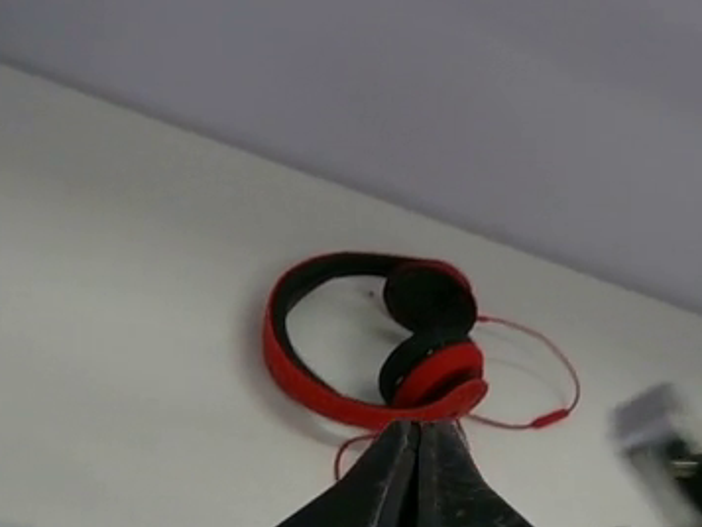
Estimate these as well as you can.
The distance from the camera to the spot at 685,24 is 674 mm.
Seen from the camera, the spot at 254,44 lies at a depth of 724 mm.
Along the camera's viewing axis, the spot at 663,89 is 719 mm out.
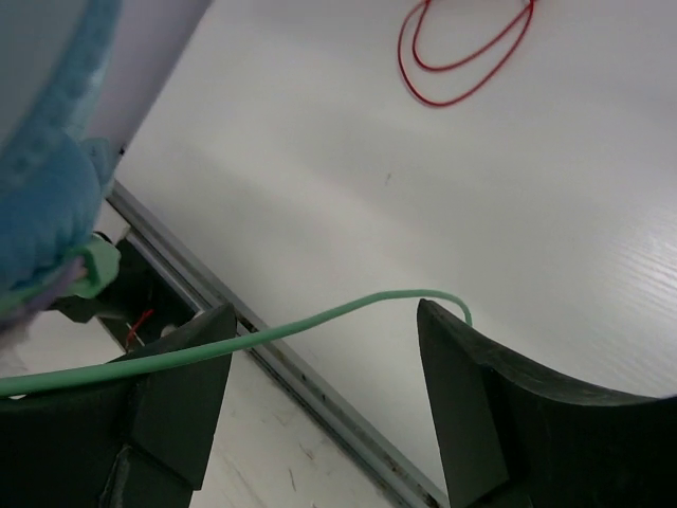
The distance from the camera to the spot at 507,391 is 72 mm.
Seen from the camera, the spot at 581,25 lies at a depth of 342 mm.
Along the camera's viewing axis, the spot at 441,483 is 308 mm out.
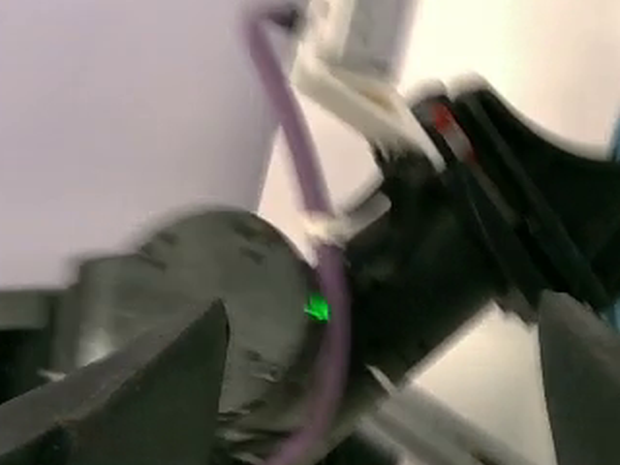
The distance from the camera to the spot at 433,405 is 462 mm.
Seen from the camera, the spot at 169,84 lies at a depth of 757 mm.
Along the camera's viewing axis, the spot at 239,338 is 209 mm out.
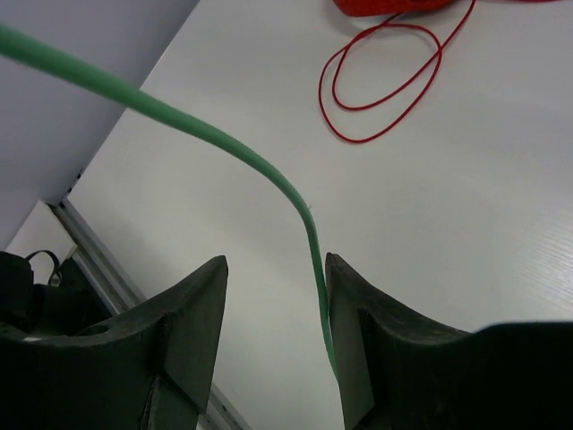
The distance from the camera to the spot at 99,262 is 484 mm.
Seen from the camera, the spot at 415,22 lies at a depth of 362 mm.
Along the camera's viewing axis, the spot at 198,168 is 450 mm out.
